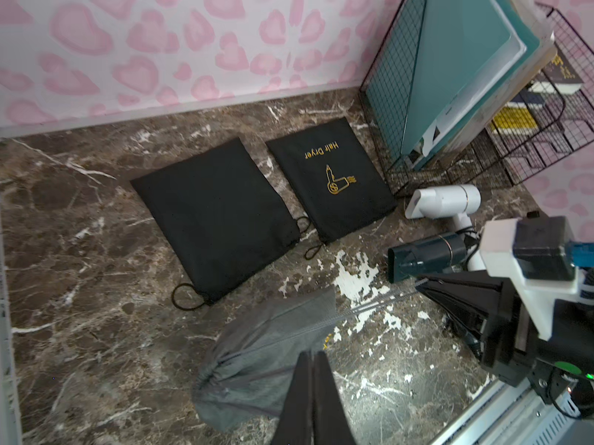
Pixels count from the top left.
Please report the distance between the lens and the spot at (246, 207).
around 0.469 meters
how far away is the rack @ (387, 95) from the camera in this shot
around 0.562 meters
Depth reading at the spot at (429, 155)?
around 0.546 meters
